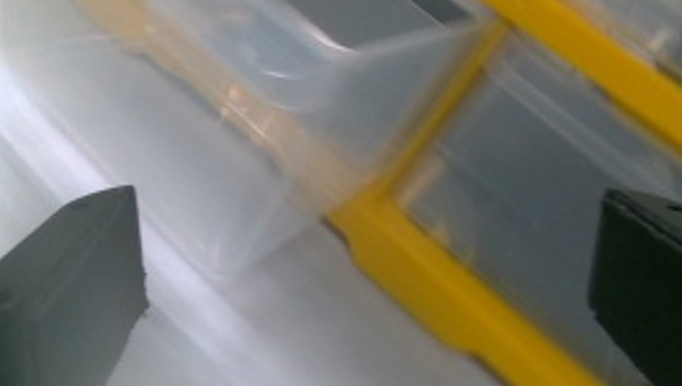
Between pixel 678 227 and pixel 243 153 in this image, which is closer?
pixel 678 227

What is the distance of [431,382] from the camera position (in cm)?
20.0

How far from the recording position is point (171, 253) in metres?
0.186

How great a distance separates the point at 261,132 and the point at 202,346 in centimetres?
7.5

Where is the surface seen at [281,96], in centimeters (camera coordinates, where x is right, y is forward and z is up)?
(-1.2, 11.0, 1.9)

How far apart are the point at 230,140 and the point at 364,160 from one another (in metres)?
0.057

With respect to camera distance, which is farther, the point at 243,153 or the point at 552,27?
the point at 552,27

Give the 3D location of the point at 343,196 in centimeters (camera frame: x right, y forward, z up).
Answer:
(0.1, 20.1, -0.1)

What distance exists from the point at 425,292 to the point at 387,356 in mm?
28

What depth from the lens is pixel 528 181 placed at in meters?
0.193

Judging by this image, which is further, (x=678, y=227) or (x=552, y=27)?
(x=552, y=27)

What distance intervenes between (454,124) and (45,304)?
159 millimetres

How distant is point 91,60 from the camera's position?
0.152 m

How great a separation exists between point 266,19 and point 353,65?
0.019 metres

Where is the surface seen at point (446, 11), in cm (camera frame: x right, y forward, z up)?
(3.4, 18.3, 6.0)

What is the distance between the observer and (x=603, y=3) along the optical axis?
0.541 feet

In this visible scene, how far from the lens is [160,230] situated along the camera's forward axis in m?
0.188

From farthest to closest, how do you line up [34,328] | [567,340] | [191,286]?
1. [567,340]
2. [191,286]
3. [34,328]

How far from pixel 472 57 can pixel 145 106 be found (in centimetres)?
10.4

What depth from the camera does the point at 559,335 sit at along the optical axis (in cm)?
20.5

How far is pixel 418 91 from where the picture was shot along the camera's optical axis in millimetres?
165

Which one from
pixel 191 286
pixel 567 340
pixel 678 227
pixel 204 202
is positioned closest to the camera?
pixel 678 227

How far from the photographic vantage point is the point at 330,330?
0.639 ft
